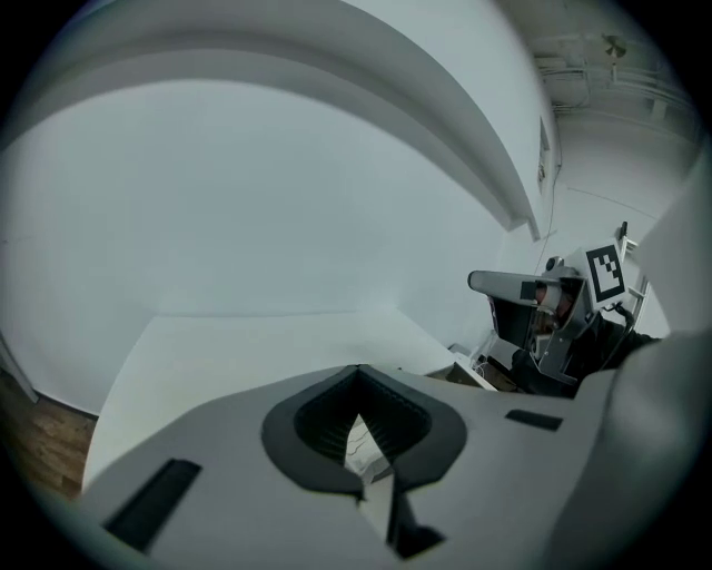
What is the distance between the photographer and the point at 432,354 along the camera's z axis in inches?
17.41

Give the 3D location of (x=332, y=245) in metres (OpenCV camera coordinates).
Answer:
(-0.068, -0.107, 0.448)

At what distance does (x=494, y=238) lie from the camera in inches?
36.23

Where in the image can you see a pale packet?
(363, 444)

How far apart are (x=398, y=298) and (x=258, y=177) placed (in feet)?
1.978

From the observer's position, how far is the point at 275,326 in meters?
0.399

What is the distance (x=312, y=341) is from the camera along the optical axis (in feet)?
1.272

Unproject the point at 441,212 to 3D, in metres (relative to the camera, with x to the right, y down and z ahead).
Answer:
(0.331, -0.285, 0.591)

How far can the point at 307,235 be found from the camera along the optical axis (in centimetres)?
40.6

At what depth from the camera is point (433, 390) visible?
6.8cm

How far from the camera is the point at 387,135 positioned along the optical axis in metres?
0.382

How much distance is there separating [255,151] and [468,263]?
3.415 feet

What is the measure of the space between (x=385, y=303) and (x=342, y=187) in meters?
0.427

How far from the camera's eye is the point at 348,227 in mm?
449

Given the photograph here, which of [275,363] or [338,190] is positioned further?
[338,190]

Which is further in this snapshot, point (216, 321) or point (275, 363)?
point (216, 321)

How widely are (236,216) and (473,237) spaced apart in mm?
1009

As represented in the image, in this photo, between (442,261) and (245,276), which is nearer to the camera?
(245,276)
